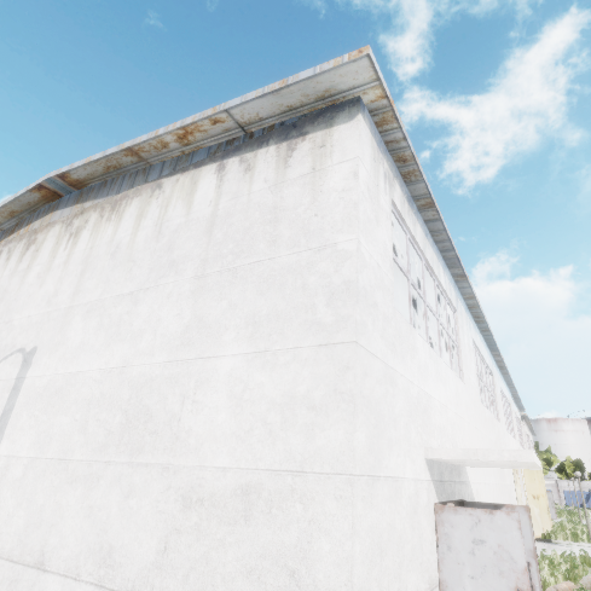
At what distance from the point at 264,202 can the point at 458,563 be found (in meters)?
6.02

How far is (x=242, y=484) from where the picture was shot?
438cm

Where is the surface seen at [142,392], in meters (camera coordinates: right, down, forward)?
(-2.20, 1.38, 5.88)

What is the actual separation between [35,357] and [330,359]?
646 centimetres

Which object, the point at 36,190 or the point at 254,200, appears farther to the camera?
the point at 36,190

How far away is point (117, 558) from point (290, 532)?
2.44 metres

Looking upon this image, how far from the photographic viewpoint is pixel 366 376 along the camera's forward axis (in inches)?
174

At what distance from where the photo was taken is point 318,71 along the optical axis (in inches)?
225

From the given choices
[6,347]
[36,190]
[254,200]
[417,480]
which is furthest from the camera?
[36,190]

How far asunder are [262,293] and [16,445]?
17.2 feet

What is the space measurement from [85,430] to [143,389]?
48.1 inches

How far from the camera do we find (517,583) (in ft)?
16.5

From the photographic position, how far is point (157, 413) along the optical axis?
18.1 ft

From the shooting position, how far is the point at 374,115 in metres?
6.23

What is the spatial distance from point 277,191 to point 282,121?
1609 millimetres

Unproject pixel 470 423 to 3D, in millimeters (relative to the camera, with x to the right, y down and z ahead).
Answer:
(4564, 3285, 9788)

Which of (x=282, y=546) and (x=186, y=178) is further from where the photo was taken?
(x=186, y=178)

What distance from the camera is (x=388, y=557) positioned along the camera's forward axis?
4.17 m

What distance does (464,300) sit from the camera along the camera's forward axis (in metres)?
12.4

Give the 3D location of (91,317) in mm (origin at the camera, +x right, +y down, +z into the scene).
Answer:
(-3710, 371, 7466)

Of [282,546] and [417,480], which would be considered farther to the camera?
[417,480]

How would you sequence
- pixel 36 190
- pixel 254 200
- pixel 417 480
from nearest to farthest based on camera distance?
pixel 417 480
pixel 254 200
pixel 36 190

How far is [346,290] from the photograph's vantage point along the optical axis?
4.63m
